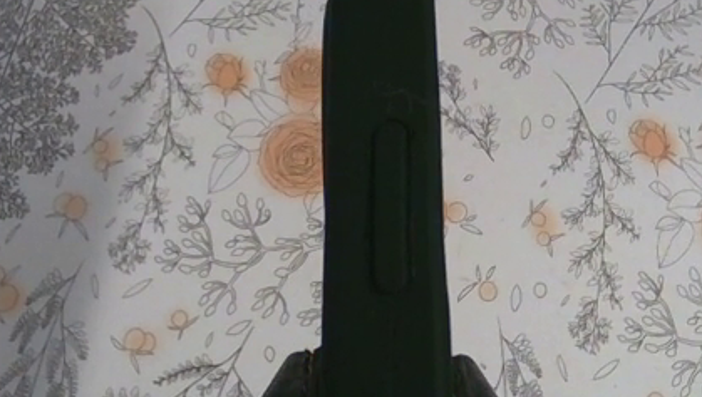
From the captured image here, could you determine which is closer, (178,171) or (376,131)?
(376,131)

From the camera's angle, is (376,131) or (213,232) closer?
(376,131)

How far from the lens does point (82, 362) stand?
31.4 centimetres

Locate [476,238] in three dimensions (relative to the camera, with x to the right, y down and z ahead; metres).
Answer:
(0.056, 0.017, 0.325)

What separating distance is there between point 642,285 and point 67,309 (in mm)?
250

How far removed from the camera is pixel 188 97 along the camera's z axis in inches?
13.50

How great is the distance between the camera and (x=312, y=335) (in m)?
0.32

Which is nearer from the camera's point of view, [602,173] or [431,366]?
[431,366]

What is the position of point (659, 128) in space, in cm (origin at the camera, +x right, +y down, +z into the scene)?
(14.5, -3.3, 33.7)

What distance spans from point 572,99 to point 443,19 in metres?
0.07

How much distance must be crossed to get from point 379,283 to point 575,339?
0.866 feet

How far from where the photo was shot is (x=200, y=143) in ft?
1.11

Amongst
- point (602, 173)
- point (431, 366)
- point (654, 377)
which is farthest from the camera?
point (602, 173)

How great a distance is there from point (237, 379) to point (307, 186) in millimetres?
88

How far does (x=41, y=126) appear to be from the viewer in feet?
1.12

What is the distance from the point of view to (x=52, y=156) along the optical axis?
33.7 cm

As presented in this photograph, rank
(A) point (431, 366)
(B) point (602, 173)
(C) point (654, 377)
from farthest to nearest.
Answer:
(B) point (602, 173) → (C) point (654, 377) → (A) point (431, 366)

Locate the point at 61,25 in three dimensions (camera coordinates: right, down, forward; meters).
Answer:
(-0.143, -0.085, 0.354)

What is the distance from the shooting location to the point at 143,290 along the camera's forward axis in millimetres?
321

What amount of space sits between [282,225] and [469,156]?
0.09 metres

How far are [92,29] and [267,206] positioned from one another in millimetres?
127

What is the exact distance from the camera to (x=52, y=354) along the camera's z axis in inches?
12.39

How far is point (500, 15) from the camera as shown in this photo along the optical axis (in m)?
0.35
